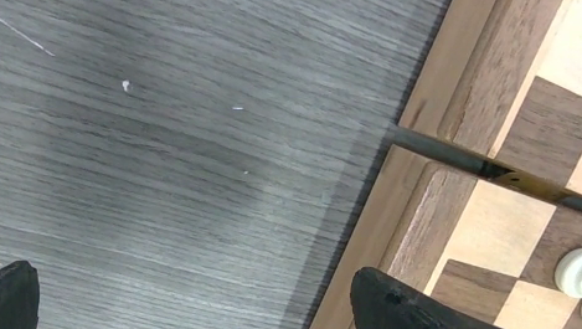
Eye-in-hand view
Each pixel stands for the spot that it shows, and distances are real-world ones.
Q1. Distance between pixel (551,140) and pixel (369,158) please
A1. Best guess: 0.056 metres.

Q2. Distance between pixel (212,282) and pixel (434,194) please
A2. Best guess: 0.080 metres.

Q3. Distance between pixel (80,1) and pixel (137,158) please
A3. Best guess: 0.050 metres.

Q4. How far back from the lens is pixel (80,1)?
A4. Approximately 0.152 metres.

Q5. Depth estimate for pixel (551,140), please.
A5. 0.188 metres.

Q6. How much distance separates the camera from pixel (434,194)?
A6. Depth: 0.176 metres.

